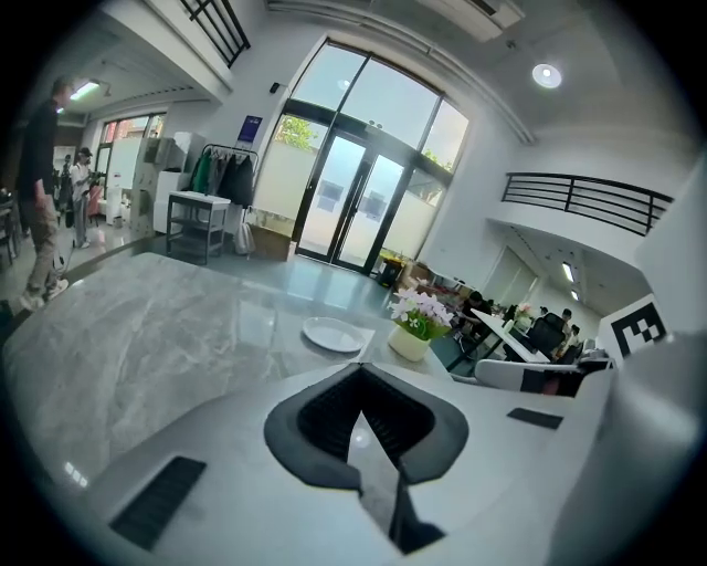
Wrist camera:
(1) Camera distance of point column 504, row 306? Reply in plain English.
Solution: The distance between the camera and point column 504, row 306 comes out to 441 cm.
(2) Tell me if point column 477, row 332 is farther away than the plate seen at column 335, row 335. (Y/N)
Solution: Y
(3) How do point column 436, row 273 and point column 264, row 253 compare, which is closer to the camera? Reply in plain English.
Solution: Weighing point column 436, row 273 against point column 264, row 253 for camera distance, the nearer is point column 264, row 253.
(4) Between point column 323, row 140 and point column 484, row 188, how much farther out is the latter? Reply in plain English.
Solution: The camera's distance to point column 484, row 188 is greater than its distance to point column 323, row 140 by 47 cm.
